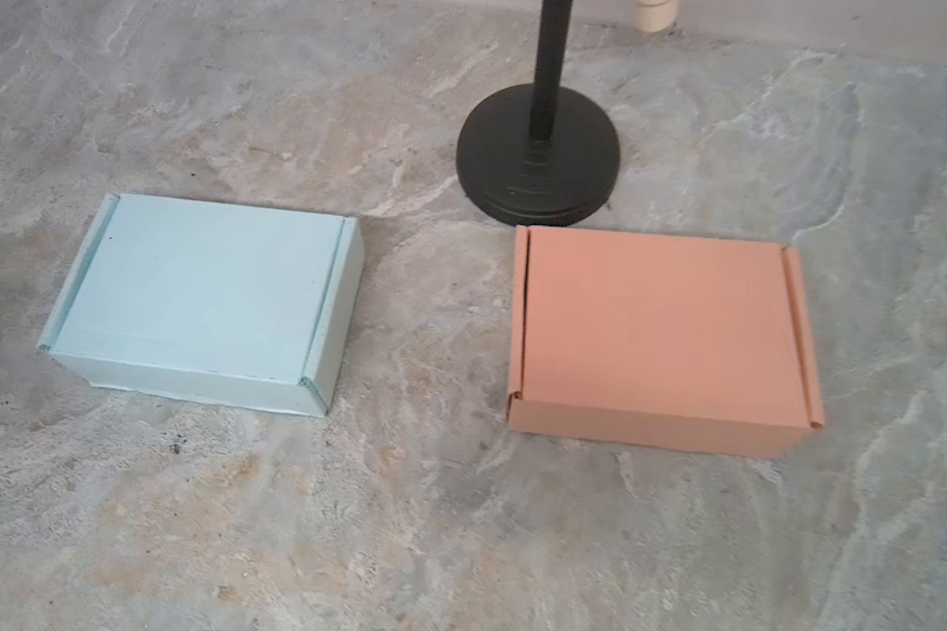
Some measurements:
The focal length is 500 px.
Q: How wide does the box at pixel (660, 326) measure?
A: 6.1 inches.
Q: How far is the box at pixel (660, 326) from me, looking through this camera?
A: 10.4 inches.
